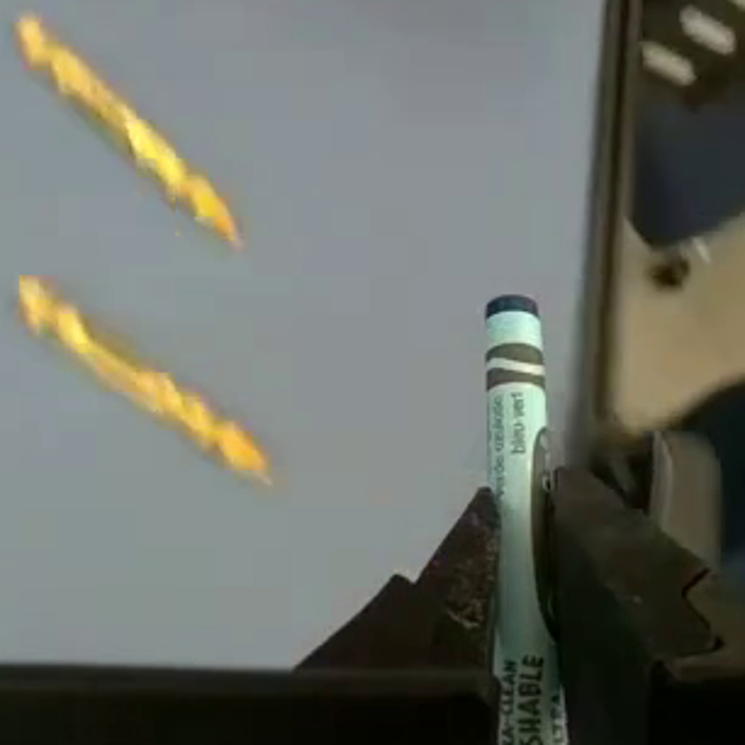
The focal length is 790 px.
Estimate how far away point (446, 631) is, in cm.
6.3
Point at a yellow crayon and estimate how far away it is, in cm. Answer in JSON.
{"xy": [54, 59], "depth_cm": 25.7}
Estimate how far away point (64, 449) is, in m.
0.238
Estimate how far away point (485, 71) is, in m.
0.345
